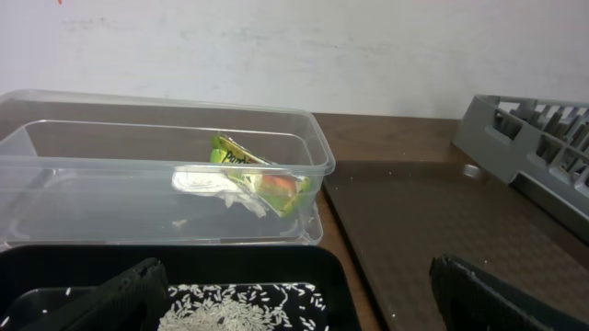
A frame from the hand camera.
<question>Where does the black tray @ (41,269) sit laterally compared with the fingertips? Reply in plain English.</question>
<answer>For the fingers to line up with the black tray @ (41,269), the hand should shift 20.0 centimetres left.</answer>
<question>How far is the black tray @ (41,269) in front of your fingers, counting only the direction they point? Reply in plain English.</question>
<answer>Projected onto the approach axis, the distance from the fingertips to the black tray @ (41,269) comes to 10.2 centimetres.</answer>
